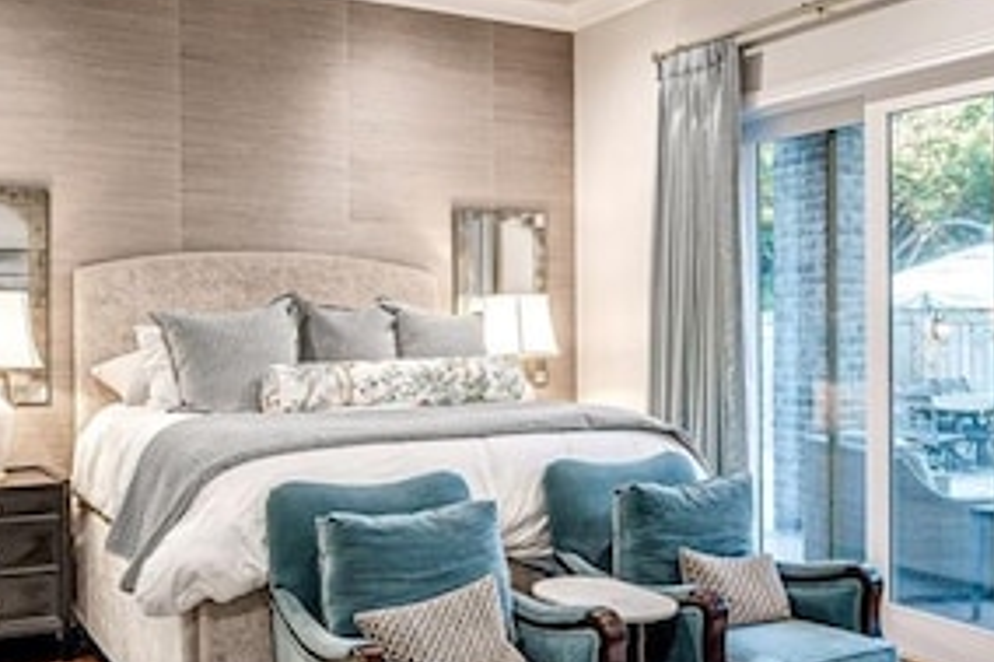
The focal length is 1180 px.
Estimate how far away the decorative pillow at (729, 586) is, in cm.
353.7
